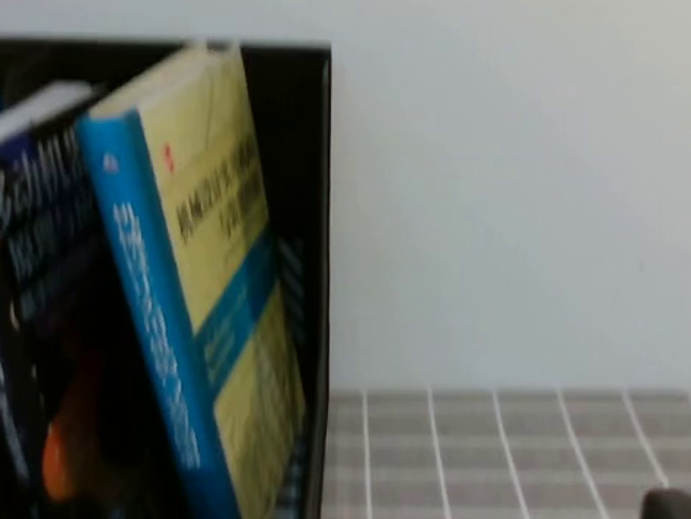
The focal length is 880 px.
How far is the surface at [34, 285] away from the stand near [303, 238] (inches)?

7.8 inches

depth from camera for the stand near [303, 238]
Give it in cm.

58.8 centimetres

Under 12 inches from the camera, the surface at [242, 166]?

no

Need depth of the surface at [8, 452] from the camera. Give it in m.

0.438 metres

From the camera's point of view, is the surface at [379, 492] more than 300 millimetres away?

yes

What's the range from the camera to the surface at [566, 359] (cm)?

64.8 centimetres

